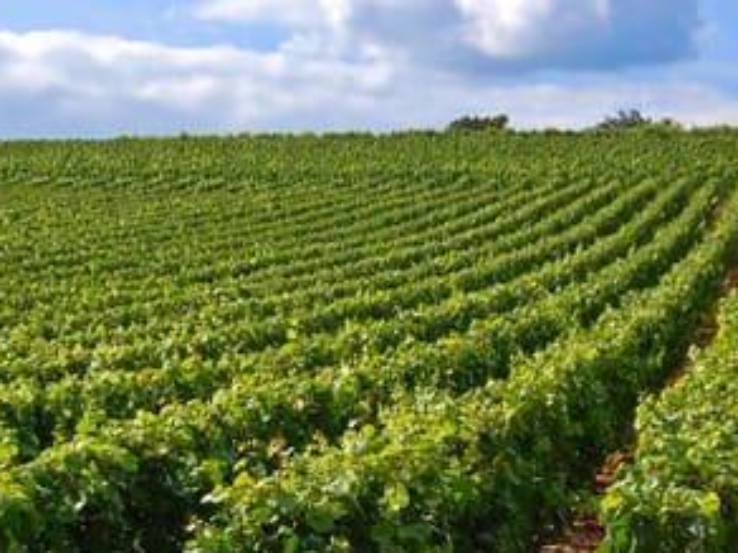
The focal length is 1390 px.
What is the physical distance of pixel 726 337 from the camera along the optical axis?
64.3 feet

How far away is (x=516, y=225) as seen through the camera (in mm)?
48745

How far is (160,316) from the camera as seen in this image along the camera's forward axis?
25.5 m

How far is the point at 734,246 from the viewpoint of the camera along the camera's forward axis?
140 ft

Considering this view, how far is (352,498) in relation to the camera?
8.01 metres

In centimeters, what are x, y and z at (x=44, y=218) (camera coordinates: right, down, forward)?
(-1225, -220, 5216)

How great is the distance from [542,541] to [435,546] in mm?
4453

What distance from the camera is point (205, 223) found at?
166 ft

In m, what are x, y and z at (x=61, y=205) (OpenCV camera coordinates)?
(-13.19, -3.05, 59.35)

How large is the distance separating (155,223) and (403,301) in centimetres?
2396

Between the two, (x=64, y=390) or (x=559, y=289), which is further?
(x=559, y=289)

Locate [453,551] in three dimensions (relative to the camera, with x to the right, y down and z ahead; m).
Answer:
(0.56, 1.82, 9.45)

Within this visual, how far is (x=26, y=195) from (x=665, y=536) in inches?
2436

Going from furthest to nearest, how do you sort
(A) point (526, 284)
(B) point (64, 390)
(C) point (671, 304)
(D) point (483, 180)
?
1. (D) point (483, 180)
2. (A) point (526, 284)
3. (C) point (671, 304)
4. (B) point (64, 390)

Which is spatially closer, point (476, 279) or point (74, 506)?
point (74, 506)

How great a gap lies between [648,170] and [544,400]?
60.5 meters

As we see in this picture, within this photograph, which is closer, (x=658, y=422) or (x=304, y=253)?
(x=658, y=422)

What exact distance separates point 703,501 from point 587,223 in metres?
39.5

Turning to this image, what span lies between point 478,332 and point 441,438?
9.01 metres

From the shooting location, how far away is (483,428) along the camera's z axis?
35.4 feet

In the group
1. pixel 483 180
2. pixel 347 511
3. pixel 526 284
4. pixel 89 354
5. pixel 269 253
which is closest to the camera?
pixel 347 511

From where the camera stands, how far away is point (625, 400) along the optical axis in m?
18.1

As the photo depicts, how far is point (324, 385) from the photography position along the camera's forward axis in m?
13.2
